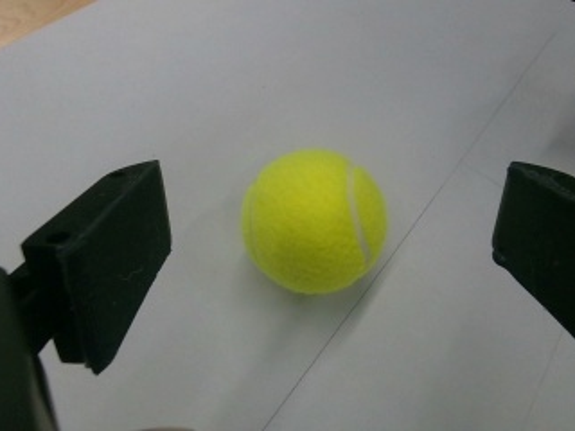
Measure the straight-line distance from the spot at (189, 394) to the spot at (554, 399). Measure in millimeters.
Around 170 mm, point to point.
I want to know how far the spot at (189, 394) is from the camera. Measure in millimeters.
I'd estimate 174 mm.
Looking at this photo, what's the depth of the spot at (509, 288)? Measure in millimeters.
Somewhere near 206 mm.
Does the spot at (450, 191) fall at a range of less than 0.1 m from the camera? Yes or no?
No
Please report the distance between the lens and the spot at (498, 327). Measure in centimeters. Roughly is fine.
Looks like 19 cm.
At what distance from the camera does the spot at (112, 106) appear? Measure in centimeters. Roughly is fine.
The spot at (112, 106) sits about 26 cm away.
